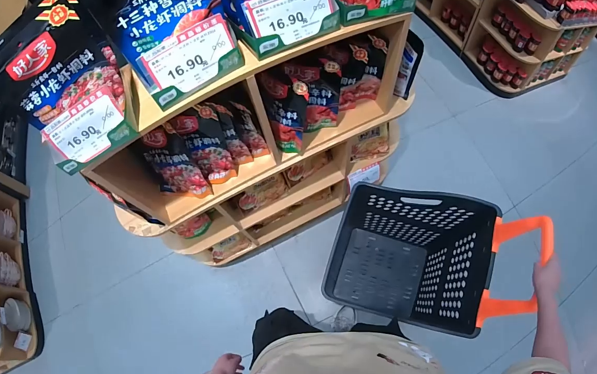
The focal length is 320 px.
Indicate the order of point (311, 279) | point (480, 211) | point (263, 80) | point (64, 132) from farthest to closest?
point (311, 279) → point (480, 211) → point (263, 80) → point (64, 132)

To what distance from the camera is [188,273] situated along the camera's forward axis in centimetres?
144.0

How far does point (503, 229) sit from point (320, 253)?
0.875 meters

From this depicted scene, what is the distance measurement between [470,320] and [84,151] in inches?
38.49

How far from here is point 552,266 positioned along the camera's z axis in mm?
492

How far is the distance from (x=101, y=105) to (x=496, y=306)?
36.74 inches

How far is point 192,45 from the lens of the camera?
460 millimetres

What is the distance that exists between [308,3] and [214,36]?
167mm

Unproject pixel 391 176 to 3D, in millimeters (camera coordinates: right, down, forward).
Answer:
(481, -62, 1611)

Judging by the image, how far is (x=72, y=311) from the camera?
1493 millimetres

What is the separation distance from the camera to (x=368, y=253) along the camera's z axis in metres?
1.367

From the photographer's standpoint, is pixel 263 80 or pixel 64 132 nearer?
pixel 64 132

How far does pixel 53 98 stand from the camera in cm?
38.7

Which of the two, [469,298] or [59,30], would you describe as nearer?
[59,30]

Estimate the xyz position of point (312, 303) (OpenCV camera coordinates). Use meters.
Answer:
(0.063, 0.527, 1.380)

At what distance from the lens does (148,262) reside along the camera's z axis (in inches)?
60.17

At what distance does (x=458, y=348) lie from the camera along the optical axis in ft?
4.137

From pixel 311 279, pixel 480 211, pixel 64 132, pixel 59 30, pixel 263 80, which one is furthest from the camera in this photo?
pixel 311 279

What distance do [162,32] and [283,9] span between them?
0.198 m

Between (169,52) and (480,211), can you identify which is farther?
(480,211)

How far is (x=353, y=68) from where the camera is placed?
739mm

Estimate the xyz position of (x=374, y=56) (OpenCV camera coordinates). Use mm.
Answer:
(186, -331, 740)

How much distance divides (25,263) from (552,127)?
3.835 meters
